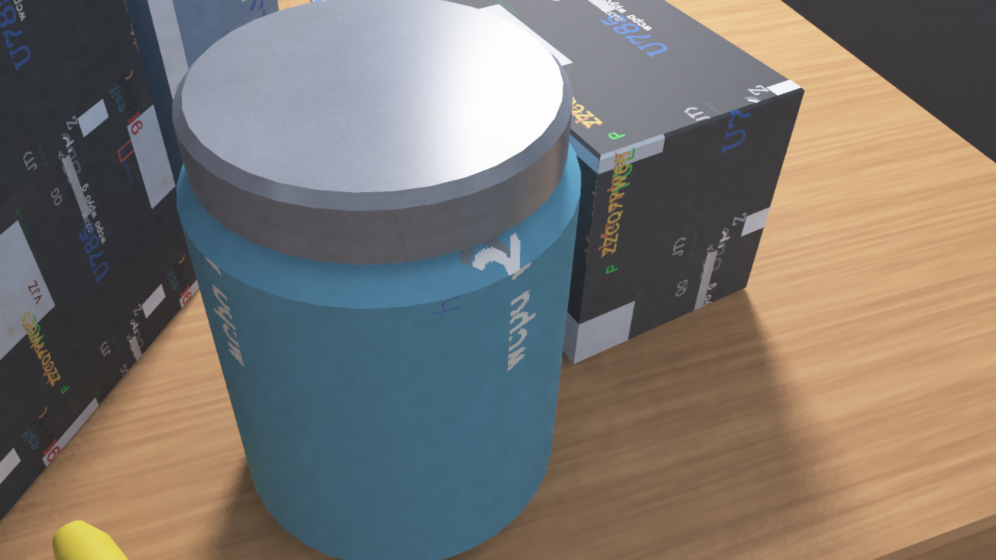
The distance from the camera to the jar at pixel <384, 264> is 0.146 meters.
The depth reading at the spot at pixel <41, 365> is 0.215 meters.
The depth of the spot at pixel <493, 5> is 0.263 meters.
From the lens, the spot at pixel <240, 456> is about 0.230 meters away.
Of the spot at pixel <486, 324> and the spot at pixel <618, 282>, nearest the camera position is the spot at pixel <486, 324>.
